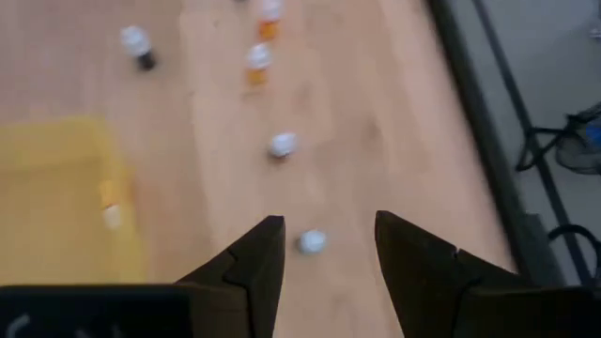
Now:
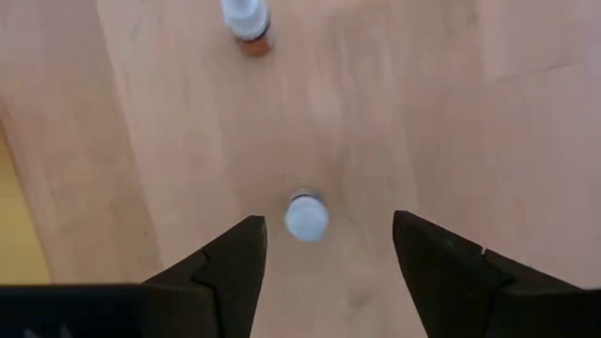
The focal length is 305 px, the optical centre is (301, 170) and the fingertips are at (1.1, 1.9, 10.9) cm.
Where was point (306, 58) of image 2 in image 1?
[302, 166]
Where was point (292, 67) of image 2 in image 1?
[295, 170]
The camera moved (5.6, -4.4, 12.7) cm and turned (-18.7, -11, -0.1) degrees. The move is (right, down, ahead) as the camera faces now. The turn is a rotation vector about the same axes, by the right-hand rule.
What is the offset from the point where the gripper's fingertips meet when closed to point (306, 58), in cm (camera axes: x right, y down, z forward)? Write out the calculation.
In image 1: (302, 166)
Lens distortion: small
Corrected for the turn = (302, 166) rotated by (18.7, 11, 0.1) degrees = (364, 61)
Parallax in x = 364 − 306 = 58 px
Pixels from centre = 364 − 301 = 63 px
Depth = (focal length × move right − pixels from centre × move ahead) ÷ parallax = (305 × 5.6 − 63 × 12.7) ÷ 58 = (1708 − 800.1) ÷ 58 = 907.9 ÷ 58 = 15.7 cm
Right of the camera = (x − centre x) × depth ÷ focal length = (306 − 301) × 15.7 ÷ 305 = 0.3 cm
Down from the camera = (y − centre y) × depth ÷ focal length = (58 − 170) × 15.7 ÷ 305 = -5.8 cm
Offset = (right, down, depth) − fingertips = (0.3, -5.8, 15.7) − (1.1, 1.9, 10.9) = (-0.8, -7.7, 4.8) cm
Between the fingers? no
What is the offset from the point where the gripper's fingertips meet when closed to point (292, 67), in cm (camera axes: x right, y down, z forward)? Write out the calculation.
In image 1: (295, 170)
Lens distortion: small
Corrected for the turn = (295, 170) rotated by (18.7, 11, 0.1) degrees = (356, 66)
Parallax in x = 356 − 292 = 64 px
Pixels from centre = 356 − 301 = 55 px
Depth = (focal length × move right − pixels from centre × move ahead) ÷ parallax = (305 × 5.6 − 55 × 12.7) ÷ 64 = (1708 − 698.5) ÷ 64 = 1009.5 ÷ 64 = 15.8 cm
Right of the camera = (x − centre x) × depth ÷ focal length = (292 − 301) × 15.8 ÷ 305 = -0.5 cm
Down from the camera = (y − centre y) × depth ÷ focal length = (67 − 170) × 15.8 ÷ 305 = -5.3 cm
Offset = (right, down, depth) − fingertips = (-0.5, -5.3, 15.8) − (1.1, 1.9, 10.9) = (-1.6, -7.2, 4.9) cm
Between the fingers? no
